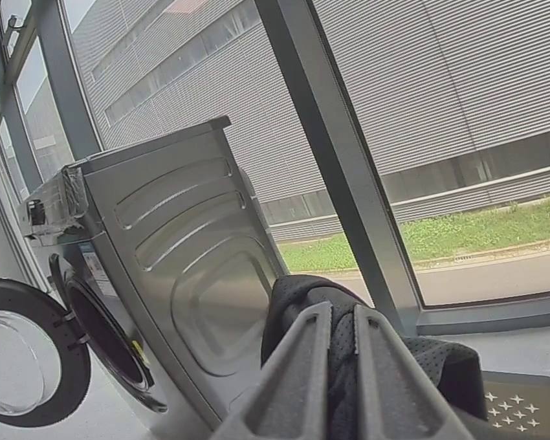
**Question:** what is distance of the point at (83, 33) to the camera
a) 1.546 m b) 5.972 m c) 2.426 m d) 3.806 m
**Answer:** a

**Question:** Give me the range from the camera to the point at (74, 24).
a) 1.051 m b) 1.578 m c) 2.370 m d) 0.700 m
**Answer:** b

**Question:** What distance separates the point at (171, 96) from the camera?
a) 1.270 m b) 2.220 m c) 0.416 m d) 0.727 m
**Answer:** a

